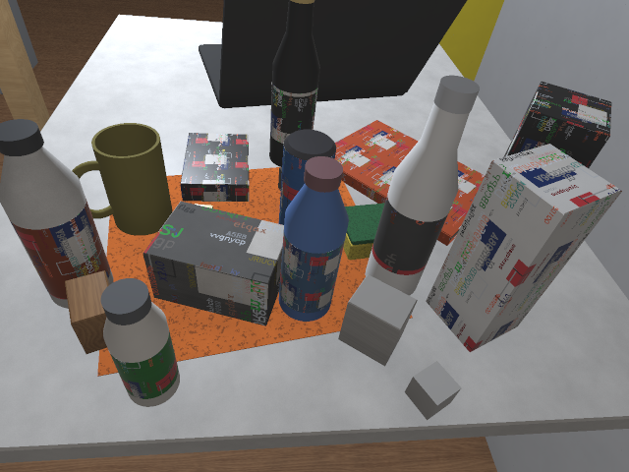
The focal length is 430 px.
Seen from the camera, the block seen at column 87, row 309 lies at a depth of 14 inches.
The box seen at column 217, row 263 has a depth from the camera of 15 inches.
The laptop seen at column 345, row 43 is at a depth of 26 inches.
The distance between the lens and point column 129, row 146 is 19 inches.
The estimated distance from the box seen at column 217, row 263 to the laptop seen at column 345, row 43 is 17 inches.
From where the picture was taken, point column 497, row 263 is about 14 inches away.
Of point column 489, row 148 and point column 264, row 284, the one sitting further away is point column 489, row 148.
The block seen at column 87, row 309 and point column 497, row 263 are 14 inches apart.
